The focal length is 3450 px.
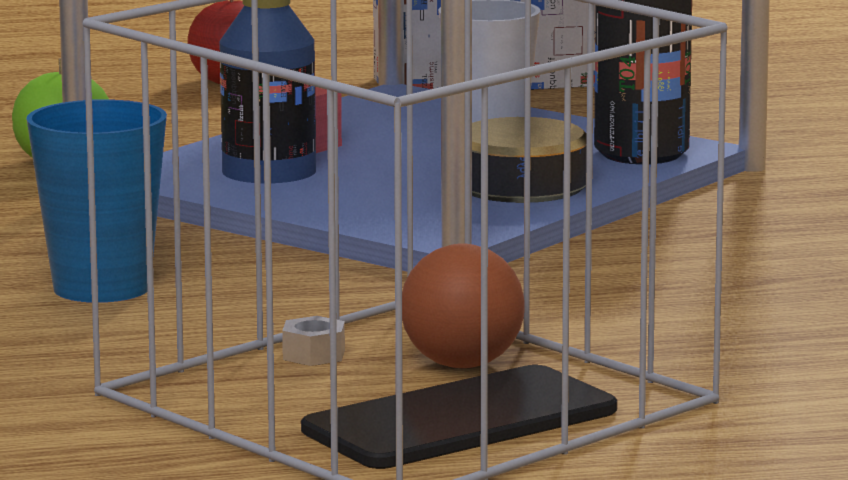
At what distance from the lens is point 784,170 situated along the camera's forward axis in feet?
7.35

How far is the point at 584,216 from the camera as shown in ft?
6.89

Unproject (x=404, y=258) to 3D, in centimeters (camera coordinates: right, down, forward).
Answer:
(-1.1, 1.1, 202.4)

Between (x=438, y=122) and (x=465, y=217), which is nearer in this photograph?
(x=465, y=217)

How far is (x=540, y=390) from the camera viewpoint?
1791 millimetres

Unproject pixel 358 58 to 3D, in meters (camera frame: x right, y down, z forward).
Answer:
(-0.048, -0.134, 2.549)

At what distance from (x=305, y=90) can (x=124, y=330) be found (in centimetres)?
29.4

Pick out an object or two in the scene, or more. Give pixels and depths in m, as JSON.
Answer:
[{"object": "can", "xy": [541, 159], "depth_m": 2.106}, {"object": "cup", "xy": [112, 194], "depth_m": 1.944}]

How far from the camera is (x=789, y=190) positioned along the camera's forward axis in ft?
7.20

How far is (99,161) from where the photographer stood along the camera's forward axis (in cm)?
193.5

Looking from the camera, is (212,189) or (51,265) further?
(212,189)

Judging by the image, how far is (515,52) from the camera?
221.0 centimetres

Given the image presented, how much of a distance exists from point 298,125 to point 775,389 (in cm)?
45.7

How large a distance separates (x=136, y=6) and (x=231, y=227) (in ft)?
2.14

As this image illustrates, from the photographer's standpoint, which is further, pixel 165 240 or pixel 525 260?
pixel 165 240

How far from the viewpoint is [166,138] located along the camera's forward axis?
7.629 ft

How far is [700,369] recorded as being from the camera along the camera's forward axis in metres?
1.85

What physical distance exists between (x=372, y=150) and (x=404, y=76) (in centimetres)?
20.3
